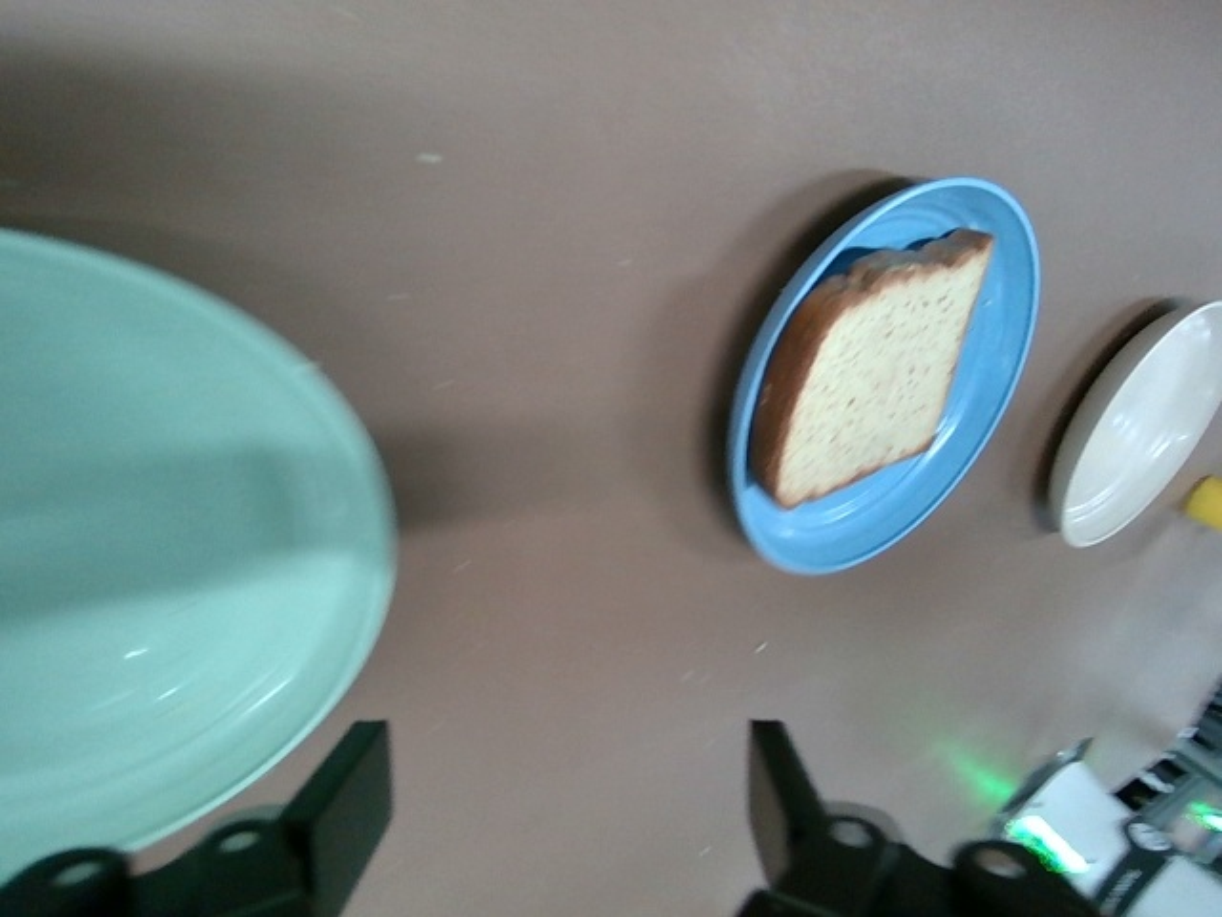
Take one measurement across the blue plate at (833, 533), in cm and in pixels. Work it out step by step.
Physical size ≈ 19.5 cm
Edge pixels: (766, 559), (995, 186)
Apparent size = √((995 − 766)² + (559 − 186)²) = 438 px
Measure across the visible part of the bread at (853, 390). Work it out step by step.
Physical size ≈ 11.2 cm
Edge pixels: (821, 496), (897, 251)
Apparent size = √((897 − 821)² + (496 − 251)²) = 257 px
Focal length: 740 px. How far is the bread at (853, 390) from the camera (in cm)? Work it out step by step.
Distance = focal length × physical size ÷ apparent size = 740 × 11.2 ÷ 257 = 32.2 cm
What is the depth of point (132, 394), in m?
0.200
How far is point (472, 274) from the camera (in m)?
0.243
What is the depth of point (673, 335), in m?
0.299
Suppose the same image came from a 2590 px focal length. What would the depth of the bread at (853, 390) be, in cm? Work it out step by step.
Distance = focal length × physical size ÷ apparent size = 2590 × 11.2 ÷ 257 = 112.9 cm
